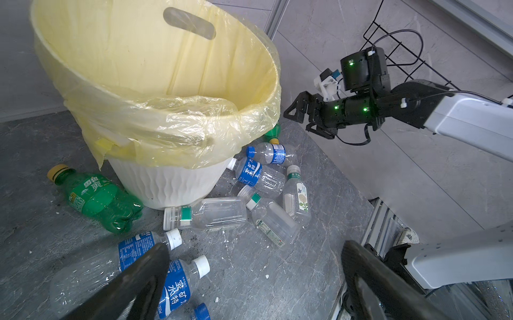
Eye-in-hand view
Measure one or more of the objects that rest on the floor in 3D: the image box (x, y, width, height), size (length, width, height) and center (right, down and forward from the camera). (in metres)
1. green plastic bottle: [47, 164, 96, 69], [0.164, 0.055, 0.062], [-0.289, 0.065, 0.325] m

